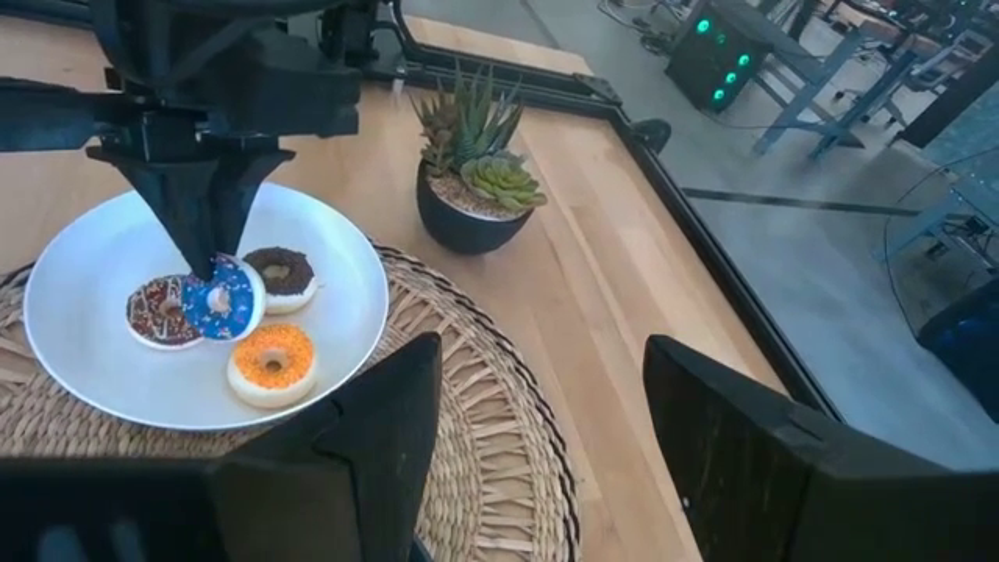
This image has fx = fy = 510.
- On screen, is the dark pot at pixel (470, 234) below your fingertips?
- No.
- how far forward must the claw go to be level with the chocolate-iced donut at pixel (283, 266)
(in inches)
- 8.8 inches.
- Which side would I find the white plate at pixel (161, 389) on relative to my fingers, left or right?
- Left.
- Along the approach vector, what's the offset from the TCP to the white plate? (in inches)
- 5.5 inches.
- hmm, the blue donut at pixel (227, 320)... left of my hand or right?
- Left.
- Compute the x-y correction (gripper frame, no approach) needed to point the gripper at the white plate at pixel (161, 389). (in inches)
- Left by 7.8 inches; down by 3.8 inches.
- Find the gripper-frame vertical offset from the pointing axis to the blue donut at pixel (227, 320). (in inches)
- Down by 2.5 inches.
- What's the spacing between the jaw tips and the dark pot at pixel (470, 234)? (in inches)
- 12.3 inches.
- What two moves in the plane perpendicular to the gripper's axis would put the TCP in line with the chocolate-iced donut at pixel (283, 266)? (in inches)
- Left by 6.2 inches; down by 2.2 inches.
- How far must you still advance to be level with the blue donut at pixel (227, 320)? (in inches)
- 6.1 inches.
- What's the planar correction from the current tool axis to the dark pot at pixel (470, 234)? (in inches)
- Left by 1.5 inches; down by 2.2 inches.
